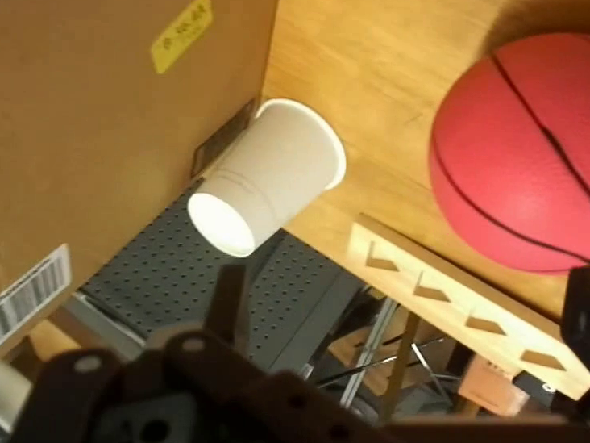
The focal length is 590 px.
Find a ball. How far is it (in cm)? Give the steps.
Location: (561, 135)
Edges: (560, 33), (560, 272)
Span in pixels = 272 - 33 = 239 px
Actual span ≈ 11.0 cm
Depth = focal length · actual span / span in pixels = 590 · 11.0 / 239 = 27.2 cm
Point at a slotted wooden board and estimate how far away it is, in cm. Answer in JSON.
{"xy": [500, 328], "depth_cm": 47.1}
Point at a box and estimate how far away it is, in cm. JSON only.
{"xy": [2, 117], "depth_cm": 24.1}
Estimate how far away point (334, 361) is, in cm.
225.0
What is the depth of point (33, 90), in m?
0.248
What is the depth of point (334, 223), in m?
0.538
